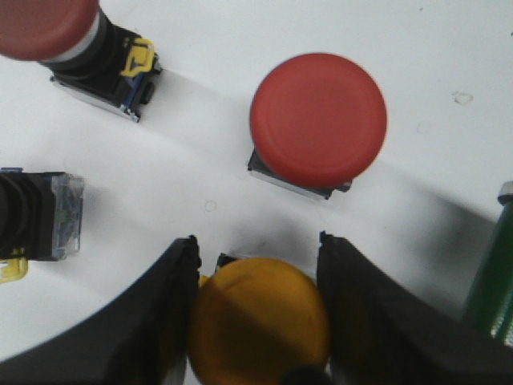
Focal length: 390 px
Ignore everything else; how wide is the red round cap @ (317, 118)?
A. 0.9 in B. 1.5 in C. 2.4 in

B

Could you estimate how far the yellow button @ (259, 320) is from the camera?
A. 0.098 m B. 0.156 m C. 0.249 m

A

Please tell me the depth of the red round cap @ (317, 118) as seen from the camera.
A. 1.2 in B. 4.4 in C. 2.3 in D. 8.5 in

B

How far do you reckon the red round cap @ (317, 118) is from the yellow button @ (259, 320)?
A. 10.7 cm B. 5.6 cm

B

